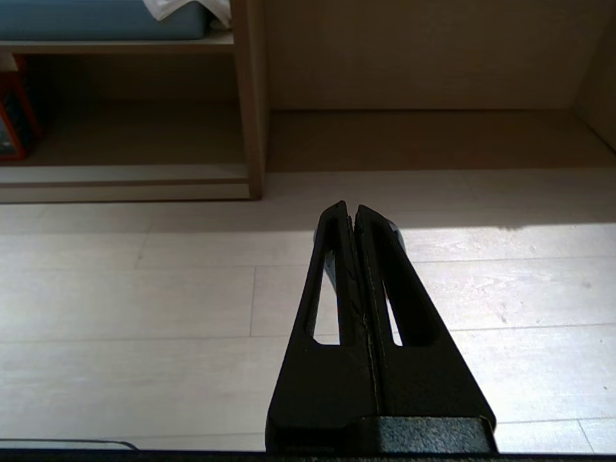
From where this photo was taken, how far away is point (203, 278)? (in meters) Return JSON.
=> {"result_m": 0.971}
How much distance separates the camera from point (285, 203)? (in meters) Return JSON.
=> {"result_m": 1.174}
dist point (509, 153) to point (203, 278)? (in meters) Return JSON.
=> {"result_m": 1.060}
